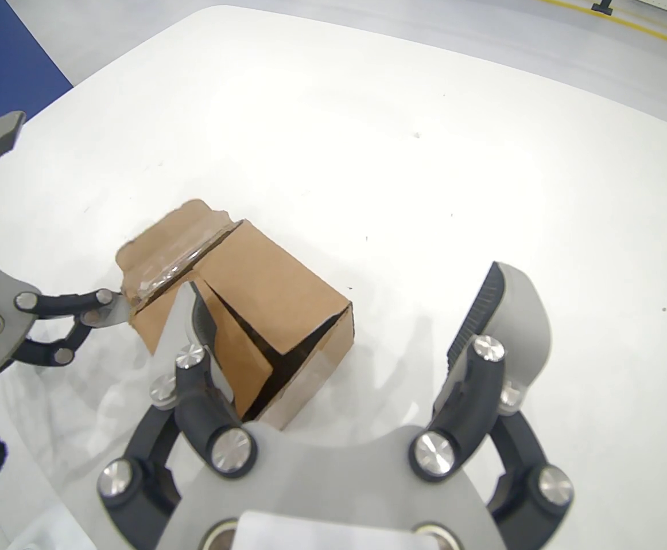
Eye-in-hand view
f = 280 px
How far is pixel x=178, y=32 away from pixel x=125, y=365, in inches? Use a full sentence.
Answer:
In the real scene, pixel x=178, y=32 and pixel x=125, y=365 are separated by 22.3 inches, point to point.
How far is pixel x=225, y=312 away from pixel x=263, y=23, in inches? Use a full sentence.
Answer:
In the real scene, pixel x=225, y=312 and pixel x=263, y=23 are separated by 21.4 inches, point to point.
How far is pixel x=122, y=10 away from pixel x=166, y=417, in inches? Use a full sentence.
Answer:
In the real scene, pixel x=122, y=10 and pixel x=166, y=417 are separated by 163.3 inches, point to point.
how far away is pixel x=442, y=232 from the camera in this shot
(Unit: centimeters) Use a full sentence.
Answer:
The estimated depth of pixel x=442, y=232 from the camera is 23.4 centimeters.
